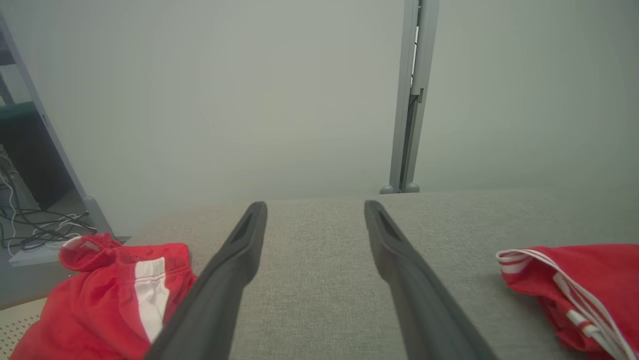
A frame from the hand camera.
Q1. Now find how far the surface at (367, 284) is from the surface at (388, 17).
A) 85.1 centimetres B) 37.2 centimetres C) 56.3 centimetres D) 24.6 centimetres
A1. C) 56.3 centimetres

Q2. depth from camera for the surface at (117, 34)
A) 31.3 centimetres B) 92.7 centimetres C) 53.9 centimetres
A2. C) 53.9 centimetres

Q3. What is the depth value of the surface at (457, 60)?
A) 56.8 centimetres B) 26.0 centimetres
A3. A) 56.8 centimetres

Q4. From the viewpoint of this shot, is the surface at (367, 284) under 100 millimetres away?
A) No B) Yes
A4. A) No

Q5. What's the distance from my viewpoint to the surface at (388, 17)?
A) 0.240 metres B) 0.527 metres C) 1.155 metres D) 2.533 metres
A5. B) 0.527 metres

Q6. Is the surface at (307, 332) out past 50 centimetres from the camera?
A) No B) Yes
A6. A) No

